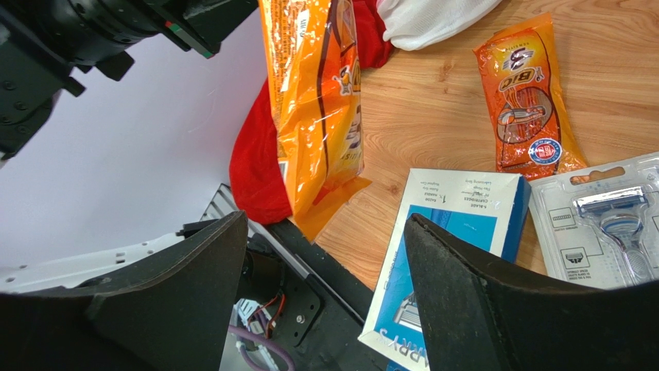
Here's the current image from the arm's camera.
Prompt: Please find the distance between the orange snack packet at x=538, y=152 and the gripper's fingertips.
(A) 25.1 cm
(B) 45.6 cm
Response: A

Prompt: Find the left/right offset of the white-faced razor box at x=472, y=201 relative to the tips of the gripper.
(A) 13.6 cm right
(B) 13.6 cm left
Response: A

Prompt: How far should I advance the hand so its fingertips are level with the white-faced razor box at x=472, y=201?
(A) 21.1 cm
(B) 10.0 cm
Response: B

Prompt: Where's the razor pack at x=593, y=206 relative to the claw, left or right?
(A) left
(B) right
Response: B

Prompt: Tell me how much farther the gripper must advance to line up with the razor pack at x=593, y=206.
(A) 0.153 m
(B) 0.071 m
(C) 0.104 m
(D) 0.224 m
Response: B

